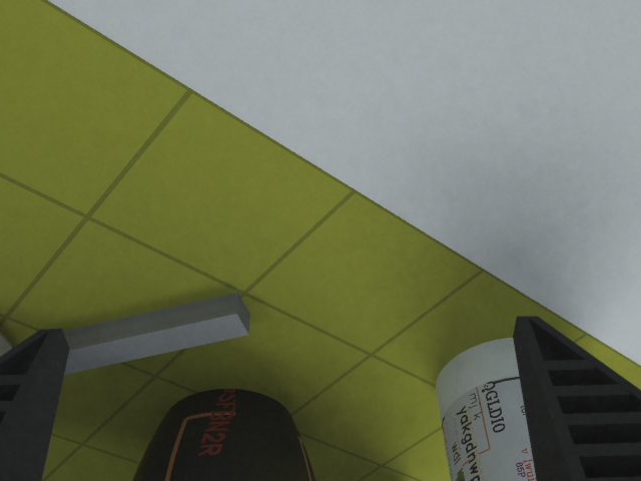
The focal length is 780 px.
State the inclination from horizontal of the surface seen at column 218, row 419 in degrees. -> 74
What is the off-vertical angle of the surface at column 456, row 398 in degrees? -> 1
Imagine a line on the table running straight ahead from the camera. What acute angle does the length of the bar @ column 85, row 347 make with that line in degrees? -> 76
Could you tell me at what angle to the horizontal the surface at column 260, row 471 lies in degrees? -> 83
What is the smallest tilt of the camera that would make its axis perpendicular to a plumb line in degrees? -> 46
